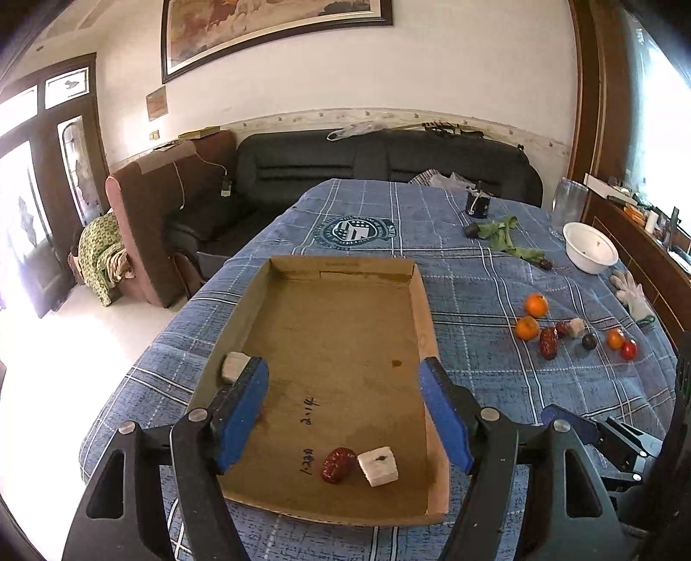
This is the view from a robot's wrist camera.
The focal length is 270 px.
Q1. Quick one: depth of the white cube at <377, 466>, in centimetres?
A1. 15.6 centimetres or so.

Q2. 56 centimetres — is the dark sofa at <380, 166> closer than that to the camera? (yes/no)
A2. No

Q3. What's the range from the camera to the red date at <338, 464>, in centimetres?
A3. Estimated at 16.9 centimetres.

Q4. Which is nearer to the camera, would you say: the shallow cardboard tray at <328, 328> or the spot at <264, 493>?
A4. Pretty sure it's the spot at <264, 493>.

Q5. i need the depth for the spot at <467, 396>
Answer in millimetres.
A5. About 83 millimetres from the camera.

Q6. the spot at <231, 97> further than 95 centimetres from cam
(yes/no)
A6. Yes

